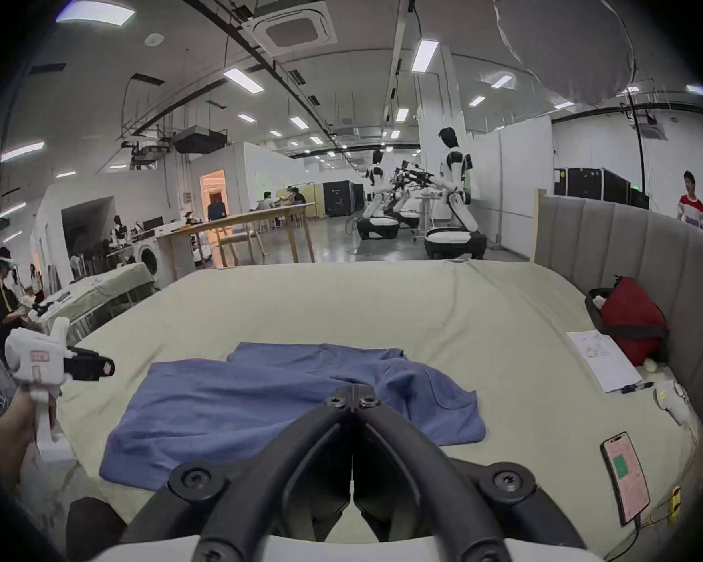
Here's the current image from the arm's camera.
In the real scene, the spot at (x=419, y=111) and the spot at (x=472, y=242) are separated by 4.9 m, point to point.
Measured from the camera, the spot at (x=330, y=167) sits behind the spot at (x=230, y=428) by 7.1 m.
The image puts the spot at (x=335, y=305) at a depth of 0.7 m.
The spot at (x=343, y=132) appears at a camera distance of 7.2 m.
Given the spot at (x=472, y=242) and the spot at (x=435, y=147), the farther one from the lens is the spot at (x=435, y=147).
